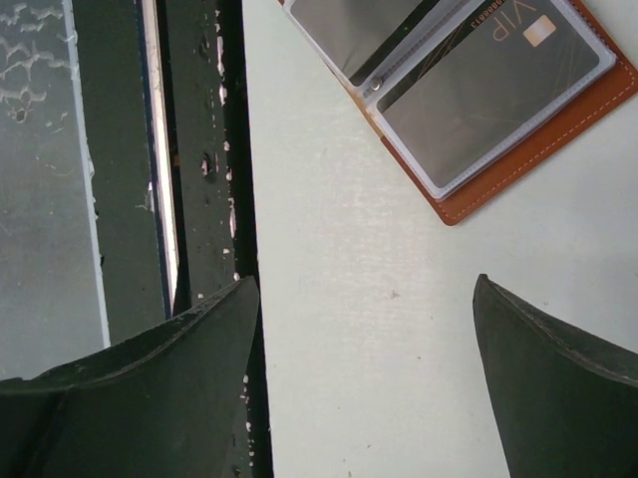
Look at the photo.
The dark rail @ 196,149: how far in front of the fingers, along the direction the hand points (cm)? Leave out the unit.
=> 13.0
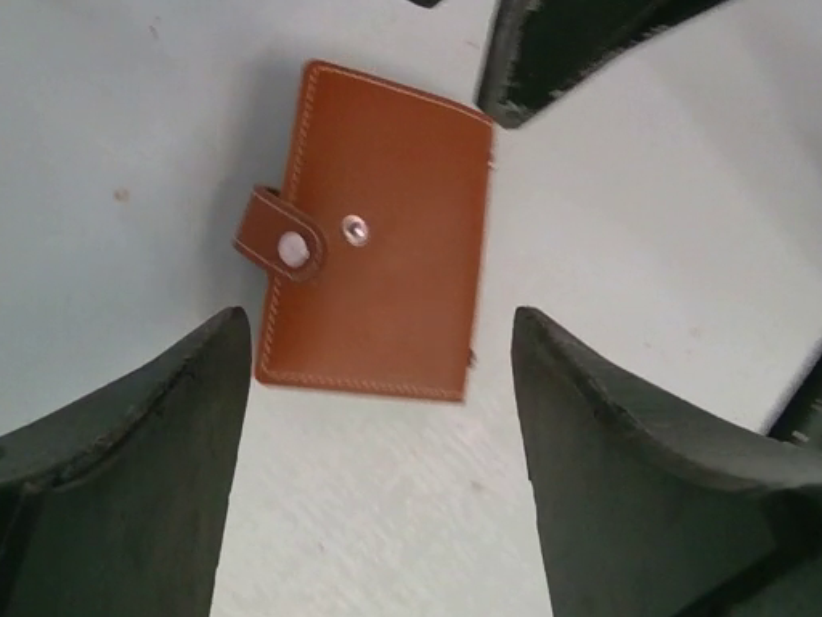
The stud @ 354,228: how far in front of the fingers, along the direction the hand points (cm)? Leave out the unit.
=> 6.4
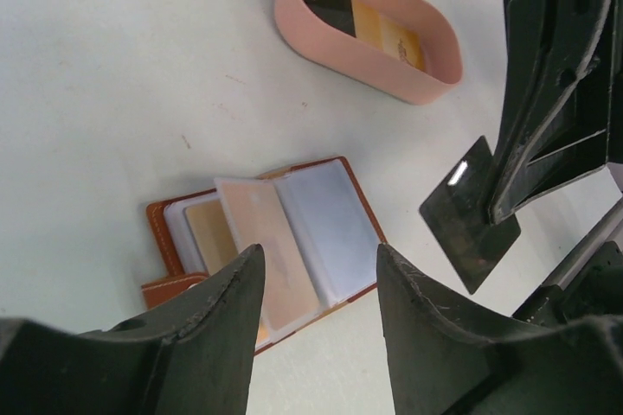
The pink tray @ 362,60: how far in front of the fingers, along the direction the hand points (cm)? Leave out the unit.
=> 21.1
